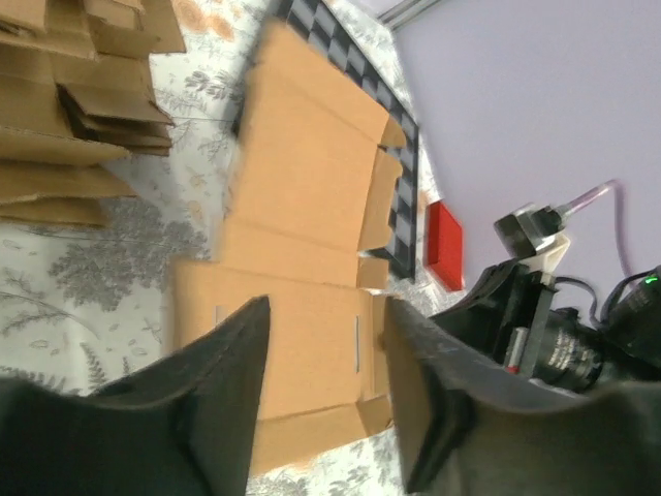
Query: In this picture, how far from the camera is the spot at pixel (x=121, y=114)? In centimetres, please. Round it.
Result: 27 cm
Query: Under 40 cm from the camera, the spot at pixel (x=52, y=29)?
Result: Yes
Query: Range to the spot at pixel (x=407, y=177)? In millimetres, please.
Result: 667 mm
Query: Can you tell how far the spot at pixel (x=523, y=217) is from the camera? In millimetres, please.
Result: 361 mm
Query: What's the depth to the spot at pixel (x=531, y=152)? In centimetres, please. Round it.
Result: 73 cm
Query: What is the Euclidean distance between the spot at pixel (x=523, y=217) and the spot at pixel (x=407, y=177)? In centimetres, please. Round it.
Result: 32 cm
